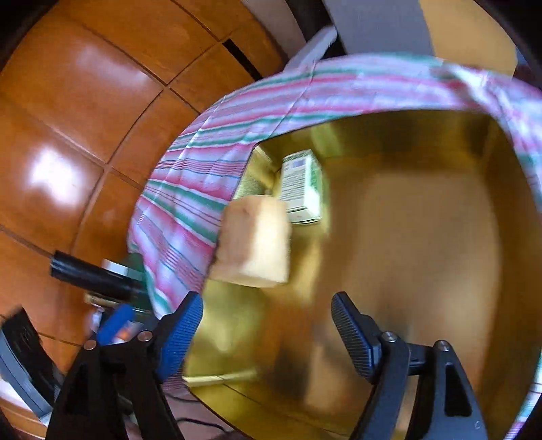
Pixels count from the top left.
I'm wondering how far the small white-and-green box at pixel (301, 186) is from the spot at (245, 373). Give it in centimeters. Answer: Close to 19.5 centimeters.
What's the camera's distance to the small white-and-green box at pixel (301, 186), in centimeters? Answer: It's about 19.3 centimeters away.
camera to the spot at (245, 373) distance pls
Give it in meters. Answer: I'd estimate 0.178 meters.
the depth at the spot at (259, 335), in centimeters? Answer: Estimated at 18.8 centimeters.
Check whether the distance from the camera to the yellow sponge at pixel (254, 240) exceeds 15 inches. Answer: No
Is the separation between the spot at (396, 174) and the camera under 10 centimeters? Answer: No
